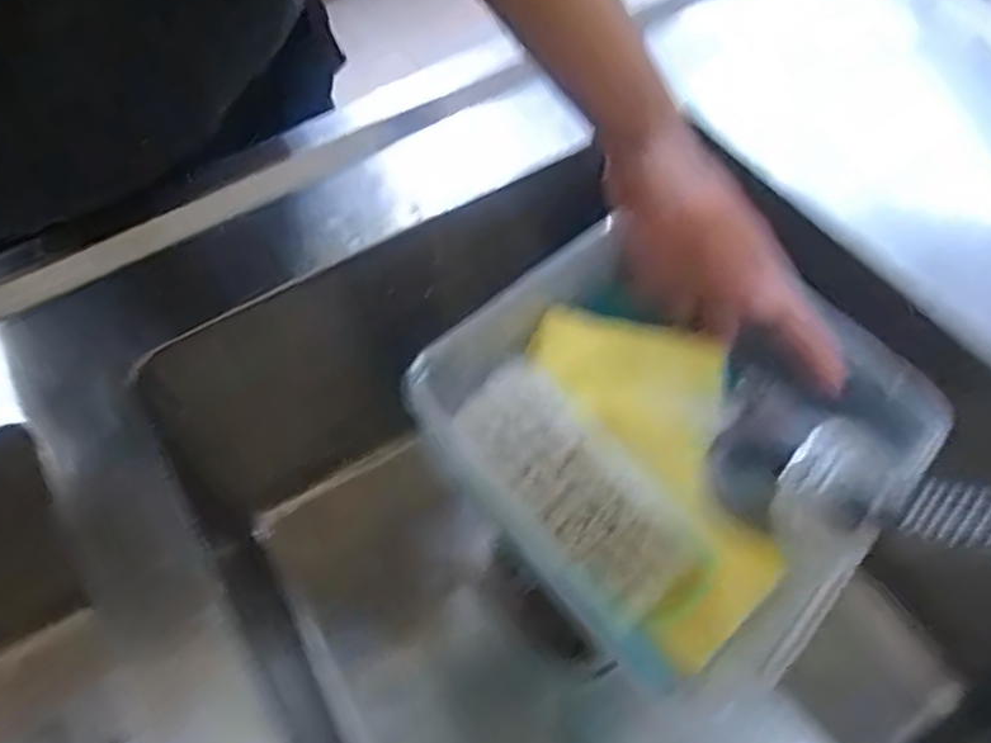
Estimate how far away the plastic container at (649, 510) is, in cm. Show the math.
Opposite edges: (438, 339), (817, 630)
True span: about 22.1 cm
Span in the image = sqrt((817 - 438)^2 + (630 - 339)^2) = 478 px
Focal length: about 750 px
Depth = focal length * true span / span in the image = 750 * 22.1 / 478 = 34.7 cm
